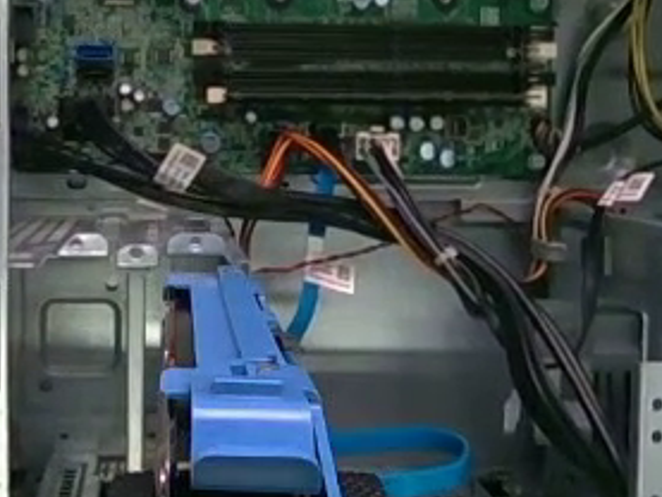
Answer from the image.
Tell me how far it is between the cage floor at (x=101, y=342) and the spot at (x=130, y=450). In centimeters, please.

Approx. 5.0 centimeters.

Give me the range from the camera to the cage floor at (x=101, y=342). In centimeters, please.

Approx. 43.5 centimeters.

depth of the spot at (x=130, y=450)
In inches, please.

Approx. 16.7 inches.

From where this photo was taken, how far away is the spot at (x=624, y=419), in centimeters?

Approx. 43.5 centimeters.

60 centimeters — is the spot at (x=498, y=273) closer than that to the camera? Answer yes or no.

Yes.

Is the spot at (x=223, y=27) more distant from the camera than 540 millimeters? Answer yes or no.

No.

